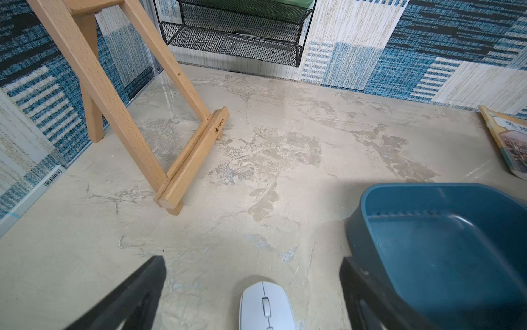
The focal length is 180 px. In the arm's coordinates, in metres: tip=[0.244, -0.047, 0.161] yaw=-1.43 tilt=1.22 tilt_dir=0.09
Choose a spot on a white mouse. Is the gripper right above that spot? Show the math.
White mouse: pixel (266, 311)
Where the gripper would land: (241, 303)
Error right in the image ≈ 0.025 m
Error up in the image ≈ -0.007 m
Image right, in the arm's axes = (cos(yaw), sin(yaw)) = (cos(-1.43), sin(-1.43)) = (0.140, -0.990)
Image up, in the arm's axes = (-sin(yaw), cos(yaw)) = (0.990, 0.140)
Move = error right × image right + error up × image up = 0.025 × (0.140, -0.990) + (-0.007) × (0.990, 0.140) = (-0.003, -0.026) m
Target = tip + move = (0.244, -0.047) + (-0.003, -0.026) = (0.241, -0.073) m
Distance to move = √((-0.003)² + (-0.026)²) = 0.026 m
Lined up (within 0.02 m)? 0.026 ≥ 0.02, so no
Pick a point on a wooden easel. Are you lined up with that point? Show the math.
Wooden easel: pixel (66, 17)
Where the gripper would land: (241, 303)
Error right in the image ≈ -0.162 m
Error up in the image ≈ 0.160 m
Image right, in the arm's axes = (cos(yaw), sin(yaw)) = (cos(-1.43), sin(-1.43)) = (0.140, -0.990)
Image up, in the arm's axes = (-sin(yaw), cos(yaw)) = (0.990, 0.140)
Move = error right × image right + error up × image up = -0.162 × (0.140, -0.990) + 0.160 × (0.990, 0.140) = (0.136, 0.183) m
Target = tip + move = (0.244, -0.047) + (0.136, 0.183) = (0.380, 0.136) m
Distance to move = √(0.136² + 0.183²) = 0.228 m
Lined up (within 0.02 m)? 0.228 ≥ 0.02, so no
